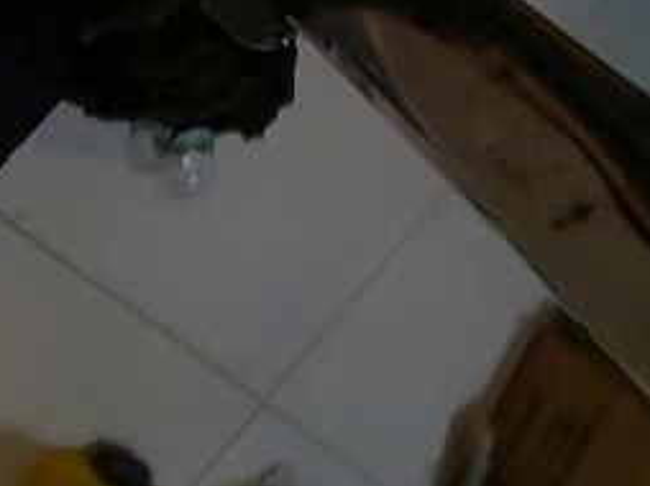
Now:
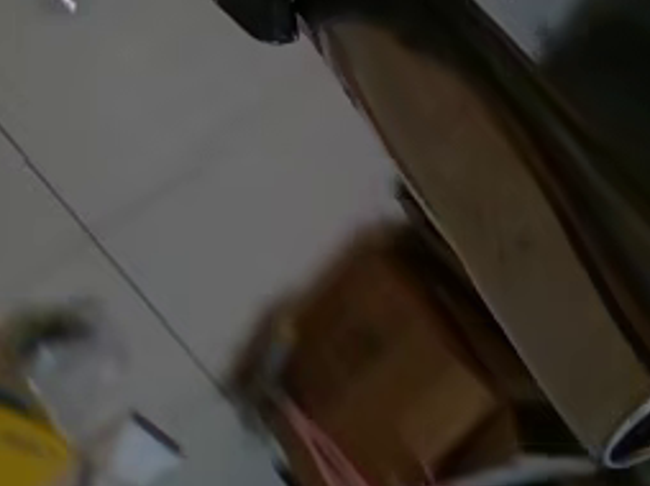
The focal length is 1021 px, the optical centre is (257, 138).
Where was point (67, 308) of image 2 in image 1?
[256, 480]
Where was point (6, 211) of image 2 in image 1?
[175, 401]
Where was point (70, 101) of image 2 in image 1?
[214, 275]
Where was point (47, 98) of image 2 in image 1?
[191, 280]
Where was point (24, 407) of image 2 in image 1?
out of view
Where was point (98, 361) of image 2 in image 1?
out of view
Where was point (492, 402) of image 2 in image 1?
out of view
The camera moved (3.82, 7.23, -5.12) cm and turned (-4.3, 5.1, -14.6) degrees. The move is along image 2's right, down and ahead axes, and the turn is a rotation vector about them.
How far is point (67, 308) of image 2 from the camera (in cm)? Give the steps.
Match in image 1: (256, 480)
Lens distortion: small
Corrected for the turn = (256, 480) rotated by (4.3, -5.1, 14.6) degrees = (91, 377)
Shift in y = 377 - 308 = 69 px
Pixels from centre = 377 - 138 = 239 px
Depth = (focal length * move down - pixels from centre * move ahead) / shift = (1021 * 7.23 - 239 * (-5.12)) / 69 = (7381.83 - (-1223.68)) / 69 = 8605.51 / 69 = 124.7 cm
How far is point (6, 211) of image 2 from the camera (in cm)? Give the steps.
Match in image 1: (175, 401)
Lens distortion: small
Corrected for the turn = (175, 401) rotated by (4.3, -5.1, 14.6) degrees = (31, 284)
Shift in y = 284 - 211 = 73 px
Pixels from centre = 284 - 138 = 146 px
Depth = (focal length * move down - pixels from centre * move ahead) / shift = (1021 * 7.23 - 146 * (-5.12)) / 73 = (7381.83 - (-747.52)) / 73 = 8129.35 / 73 = 111.4 cm
